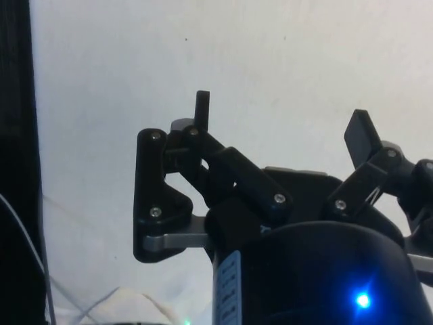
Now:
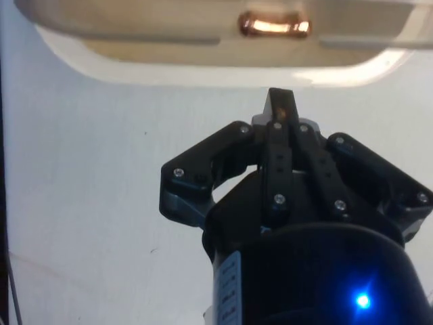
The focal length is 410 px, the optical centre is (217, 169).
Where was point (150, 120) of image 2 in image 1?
[191, 24]
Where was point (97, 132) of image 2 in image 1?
[131, 38]
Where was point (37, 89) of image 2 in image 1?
out of view
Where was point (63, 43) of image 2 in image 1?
out of view
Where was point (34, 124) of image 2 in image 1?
[62, 27]
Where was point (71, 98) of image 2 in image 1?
out of view
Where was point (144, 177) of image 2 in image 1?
[183, 97]
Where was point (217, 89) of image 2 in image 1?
out of view
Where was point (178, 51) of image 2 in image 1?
out of view
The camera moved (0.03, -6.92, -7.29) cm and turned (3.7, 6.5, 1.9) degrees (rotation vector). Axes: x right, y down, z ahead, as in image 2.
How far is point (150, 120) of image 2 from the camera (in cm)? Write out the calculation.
Same point in image 1: (191, 24)
Lens distortion: small
Corrected for the turn = (191, 24) rotated by (-3.7, -6.5, -1.9) degrees = (140, 53)
Shift in y = 53 − 120 = -67 px
Pixels from centre = 53 − 169 = -116 px
Depth = (focal length × move down − pixels from centre × move ahead) / shift = (410 × (-6.92) − (-116) × (-7.29)) / (-67) = (-2837.2 − 845.64) / (-67) = -3682.84 / (-67) = 55.0 cm
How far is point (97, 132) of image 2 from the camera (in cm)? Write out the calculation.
Same point in image 1: (131, 38)
Lens distortion: small
Corrected for the turn = (131, 38) rotated by (-3.7, -6.5, -1.9) degrees = (79, 67)
Shift in y = 67 − 132 = -65 px
Pixels from centre = 67 − 169 = -102 px
Depth = (focal length × move down − pixels from centre × move ahead) / shift = (410 × (-6.92) − (-102) × (-7.29)) / (-65) = (-2837.2 − 743.58) / (-65) = -3580.78 / (-65) = 55.1 cm
